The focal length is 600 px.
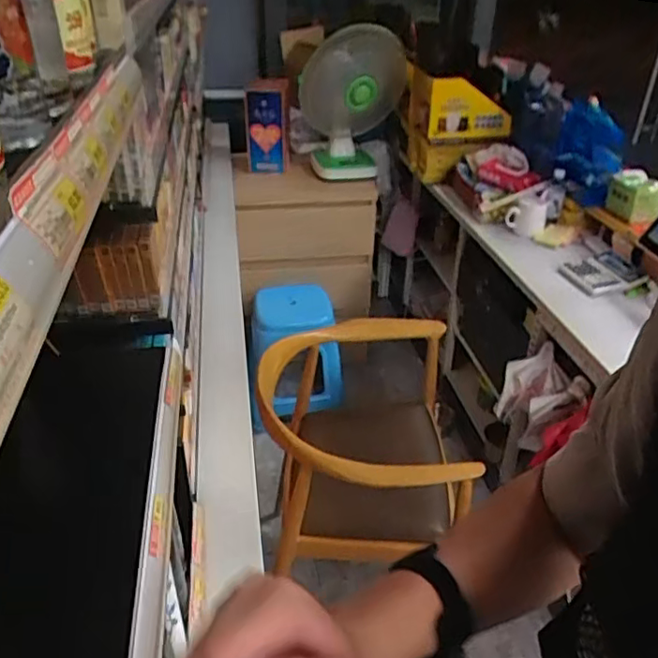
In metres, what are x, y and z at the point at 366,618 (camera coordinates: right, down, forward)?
(0.023, 0.178, 0.367)

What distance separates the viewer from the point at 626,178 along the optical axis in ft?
4.854

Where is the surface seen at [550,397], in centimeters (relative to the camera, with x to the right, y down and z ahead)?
(50.8, 15.8, 136.8)

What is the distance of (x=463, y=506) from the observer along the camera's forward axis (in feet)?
3.780

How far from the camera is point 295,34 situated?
1.614 m

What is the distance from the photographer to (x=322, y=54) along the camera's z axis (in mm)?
1452

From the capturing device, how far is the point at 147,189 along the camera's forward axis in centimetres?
67.0

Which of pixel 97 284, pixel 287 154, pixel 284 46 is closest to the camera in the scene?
pixel 97 284

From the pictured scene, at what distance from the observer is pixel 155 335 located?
0.745 metres

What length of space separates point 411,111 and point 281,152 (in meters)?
0.407

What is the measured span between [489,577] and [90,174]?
382 mm

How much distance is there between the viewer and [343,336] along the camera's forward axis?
145.4 centimetres

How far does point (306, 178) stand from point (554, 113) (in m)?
0.707

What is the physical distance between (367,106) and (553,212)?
0.588 metres

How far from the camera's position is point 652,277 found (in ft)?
4.457

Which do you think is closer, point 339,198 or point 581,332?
point 581,332

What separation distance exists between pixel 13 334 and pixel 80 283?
1.791ft

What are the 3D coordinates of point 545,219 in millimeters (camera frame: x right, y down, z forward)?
(563, -283, 1547)

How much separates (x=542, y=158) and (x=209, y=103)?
1.036m

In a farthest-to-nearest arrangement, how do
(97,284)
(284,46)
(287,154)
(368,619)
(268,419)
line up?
(287,154) > (284,46) > (268,419) > (97,284) > (368,619)

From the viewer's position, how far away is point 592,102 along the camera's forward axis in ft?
4.702

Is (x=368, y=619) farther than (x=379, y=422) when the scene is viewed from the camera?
No

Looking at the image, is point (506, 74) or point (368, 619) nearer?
point (368, 619)
